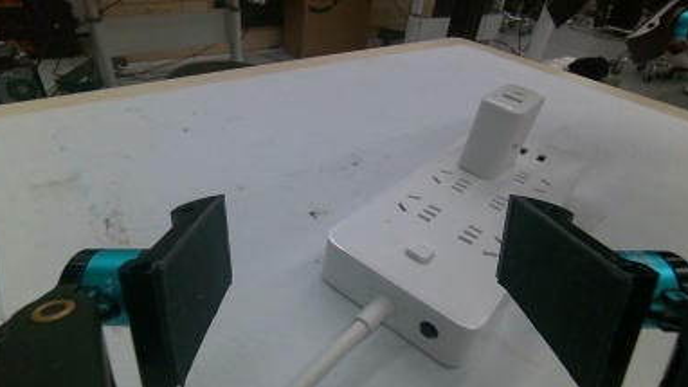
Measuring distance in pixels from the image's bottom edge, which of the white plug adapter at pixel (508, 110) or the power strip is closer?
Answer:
the power strip
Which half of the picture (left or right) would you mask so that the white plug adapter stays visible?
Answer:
left
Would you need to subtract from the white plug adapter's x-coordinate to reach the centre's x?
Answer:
yes
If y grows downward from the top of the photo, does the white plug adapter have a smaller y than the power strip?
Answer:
yes
